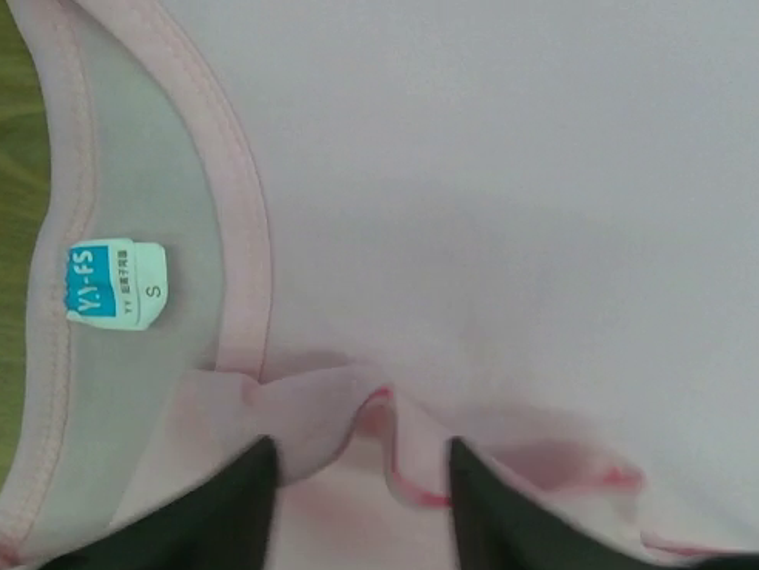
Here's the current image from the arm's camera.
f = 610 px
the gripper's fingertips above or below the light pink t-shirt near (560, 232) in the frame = Below
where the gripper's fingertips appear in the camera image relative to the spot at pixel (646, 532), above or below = Above
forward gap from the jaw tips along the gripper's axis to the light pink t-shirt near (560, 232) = 0.07 m
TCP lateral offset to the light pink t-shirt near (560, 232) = Right by 0.06 m
